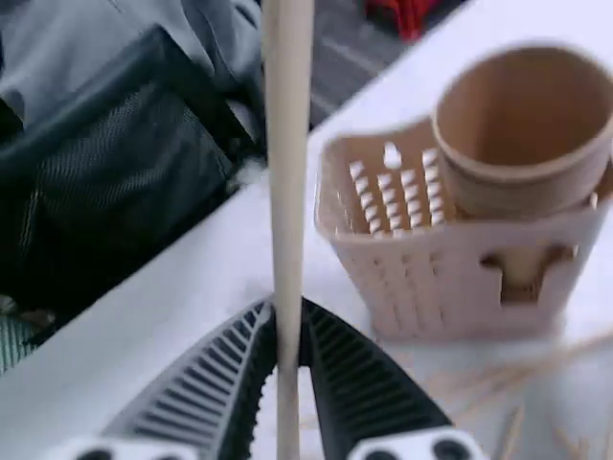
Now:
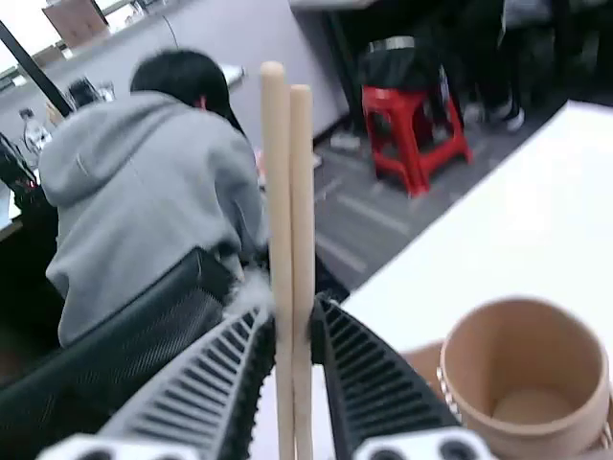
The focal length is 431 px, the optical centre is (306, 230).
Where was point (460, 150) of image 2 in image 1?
out of view
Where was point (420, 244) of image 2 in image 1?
[410, 58]
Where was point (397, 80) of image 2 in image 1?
out of view
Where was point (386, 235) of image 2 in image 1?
hidden
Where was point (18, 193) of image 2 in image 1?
out of view
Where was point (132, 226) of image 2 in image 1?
[86, 35]
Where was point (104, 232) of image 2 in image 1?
[55, 41]
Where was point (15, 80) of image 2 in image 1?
out of view
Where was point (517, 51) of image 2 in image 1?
out of view
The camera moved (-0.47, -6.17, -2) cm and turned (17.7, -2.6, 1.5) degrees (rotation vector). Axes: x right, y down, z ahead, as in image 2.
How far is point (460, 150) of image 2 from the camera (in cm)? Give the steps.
In image 1: out of view, so can't triangulate
Depth ~ 186.2 cm
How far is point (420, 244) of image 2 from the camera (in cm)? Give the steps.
In image 1: (410, 58)
Lens distortion: small
With the camera's turn undone = (410, 58) rotated by (-17.7, 2.6, -1.5) degrees = (420, 196)
Parallax in y = 196 - 244 = -48 px
Pixels from centre = 196 - 230 = -34 px
Depth = (focal length * move down - pixels from centre * move ahead) / parallax = (431 * (-6.17) - (-34) * (-2)) / (-48) = (-2659.27 - 68) / (-48) = -2727.27 / (-48) = 56.8 cm
